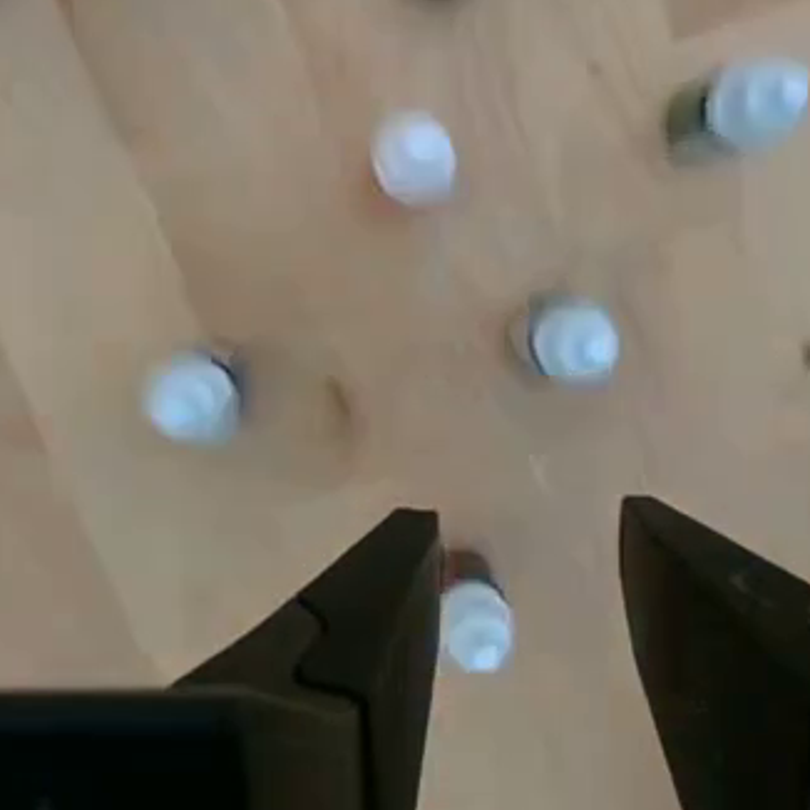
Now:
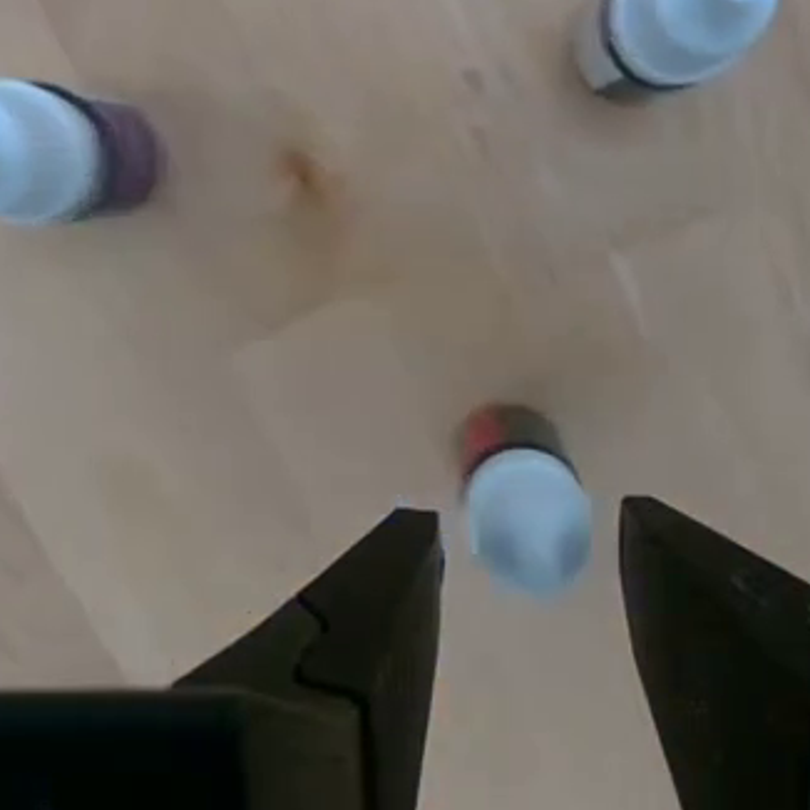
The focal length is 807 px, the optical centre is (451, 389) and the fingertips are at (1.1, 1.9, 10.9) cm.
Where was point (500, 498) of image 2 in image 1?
[460, 614]
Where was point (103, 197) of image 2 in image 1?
[234, 421]
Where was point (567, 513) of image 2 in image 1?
[503, 628]
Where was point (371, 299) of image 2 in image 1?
[376, 480]
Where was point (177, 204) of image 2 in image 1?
[256, 416]
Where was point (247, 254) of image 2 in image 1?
[299, 449]
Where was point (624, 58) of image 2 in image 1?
[538, 359]
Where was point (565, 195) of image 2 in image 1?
[503, 421]
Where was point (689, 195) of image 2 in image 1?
[580, 426]
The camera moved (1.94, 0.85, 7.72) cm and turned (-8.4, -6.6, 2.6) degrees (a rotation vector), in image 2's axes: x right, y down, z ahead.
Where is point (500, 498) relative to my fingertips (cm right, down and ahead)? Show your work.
Same point in image 1: (460, 614)
Lens distortion: small
Without the rotation = (460, 614) rotated by (8.4, 6.6, -2.6) degrees = (559, 489)
Shift in x = 559 - 500 = 59 px
Pixels from centre = 559 - 451 = 108 px
Depth = (focal length × move right - pixels from centre × move ahead) / shift = (807 × 1.94 - 108 × 7.72) / 59 = (1565.58 - 833.76) / 59 = 731.82 / 59 = 12.4 cm
Right of the camera = (x - centre x) × depth / focal length = (500 - 451) × 12.4 / 807 = 0.8 cm
Down from the camera = (y - centre y) × depth / focal length = (498 - 389) × 12.4 / 807 = 1.7 cm
Offset = (right, down, depth) - fingertips = (0.8, 1.7, 12.4) - (1.1, 1.9, 10.9) = (-0.3, -0.2, 1.5) cm
If I closed now, would that point be between the fingertips? no
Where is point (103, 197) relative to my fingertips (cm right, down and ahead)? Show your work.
Same point in image 1: (234, 421)
Lens distortion: small
Without the rotation = (234, 421) rotated by (8.4, 6.6, -2.6) degrees = (330, 310)
Shift in x = 330 - 103 = 227 px
Pixels from centre = 330 - 451 = -121 px
Depth = (focal length × move right - pixels from centre × move ahead) / shift = (807 × 1.94 - (-121) × 7.72) / 227 = (1565.58 - (-934.12)) / 227 = 2499.7 / 227 = 11.0 cm
Right of the camera = (x - centre x) × depth / focal length = (103 - 451) × 11.0 / 807 = -4.7 cm
Down from the camera = (y - centre y) × depth / focal length = (197 - 389) × 11.0 / 807 = -2.6 cm
Offset = (right, down, depth) - fingertips = (-4.7, -2.6, 11.0) - (1.1, 1.9, 10.9) = (-5.8, -4.5, 0.1) cm
If I closed now, would that point be between the fingertips? no
